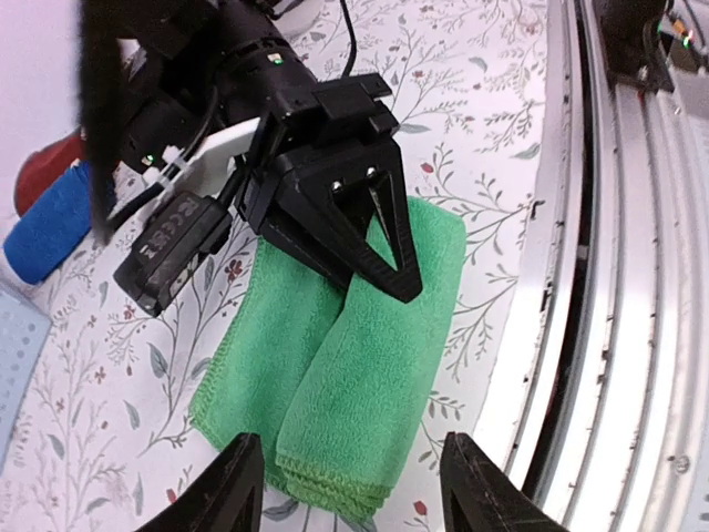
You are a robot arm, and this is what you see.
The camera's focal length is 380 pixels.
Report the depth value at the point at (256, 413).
It's 7.6 inches away.

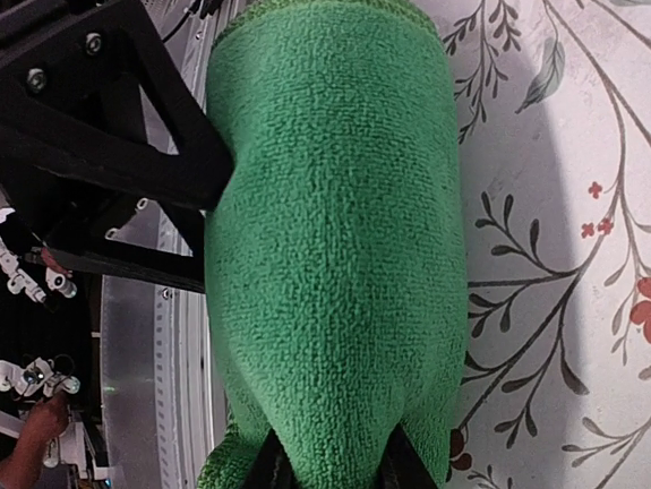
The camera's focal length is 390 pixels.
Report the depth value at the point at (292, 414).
It's 2.7 inches away.

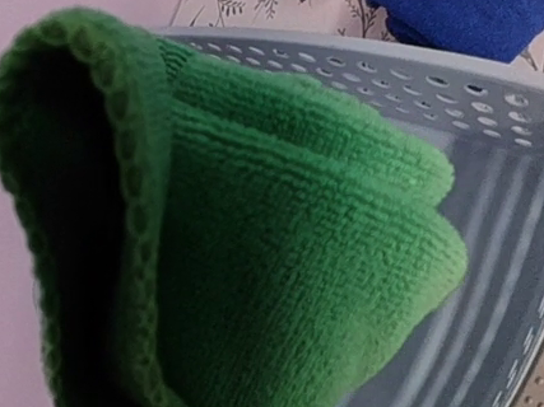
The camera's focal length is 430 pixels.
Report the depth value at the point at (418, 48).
It's 5.3 inches away.

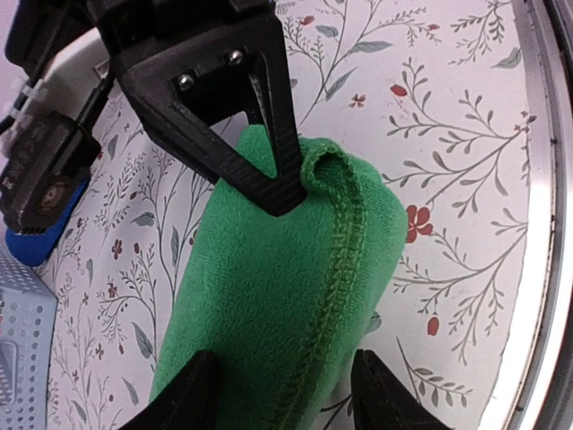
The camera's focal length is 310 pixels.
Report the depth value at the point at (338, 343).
It's 3.6 inches away.

